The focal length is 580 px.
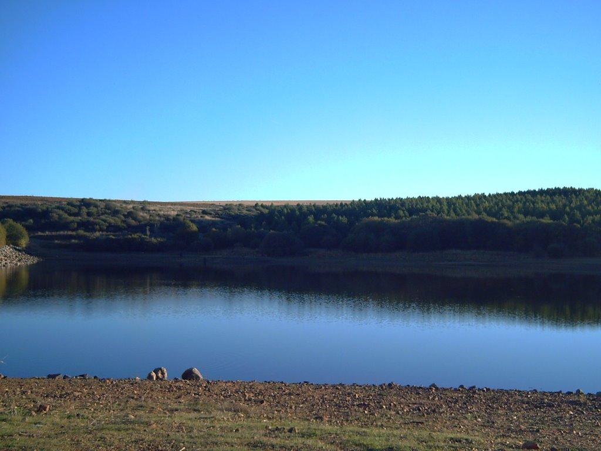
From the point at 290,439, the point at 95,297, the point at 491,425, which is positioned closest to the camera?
the point at 290,439

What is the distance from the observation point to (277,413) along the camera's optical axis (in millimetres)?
8070

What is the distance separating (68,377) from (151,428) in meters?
5.22

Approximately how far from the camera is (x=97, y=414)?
7238 mm

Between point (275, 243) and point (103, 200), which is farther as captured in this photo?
point (103, 200)

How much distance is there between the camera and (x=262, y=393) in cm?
966

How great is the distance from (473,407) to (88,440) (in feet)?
18.6

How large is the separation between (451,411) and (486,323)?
11952mm

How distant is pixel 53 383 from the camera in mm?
9961

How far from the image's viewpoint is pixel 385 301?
24.8m

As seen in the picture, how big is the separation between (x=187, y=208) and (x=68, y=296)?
1957 inches

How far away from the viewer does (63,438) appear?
5.93m

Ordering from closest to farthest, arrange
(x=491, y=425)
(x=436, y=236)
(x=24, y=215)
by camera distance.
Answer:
(x=491, y=425), (x=436, y=236), (x=24, y=215)

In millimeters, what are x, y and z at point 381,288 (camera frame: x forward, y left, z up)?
(30172, -4233, -3255)

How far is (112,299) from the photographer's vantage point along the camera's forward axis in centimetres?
2512

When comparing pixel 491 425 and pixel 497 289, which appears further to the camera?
pixel 497 289

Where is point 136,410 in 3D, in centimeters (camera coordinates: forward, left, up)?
(765, 217, -245)

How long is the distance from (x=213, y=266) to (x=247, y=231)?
9110mm

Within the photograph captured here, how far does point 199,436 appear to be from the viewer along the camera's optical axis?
616 cm

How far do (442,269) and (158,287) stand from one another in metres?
20.9

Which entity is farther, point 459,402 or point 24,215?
point 24,215

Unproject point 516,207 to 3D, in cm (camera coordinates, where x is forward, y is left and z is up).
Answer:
(5162, -1922, 159)

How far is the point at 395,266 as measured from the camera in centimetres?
4491
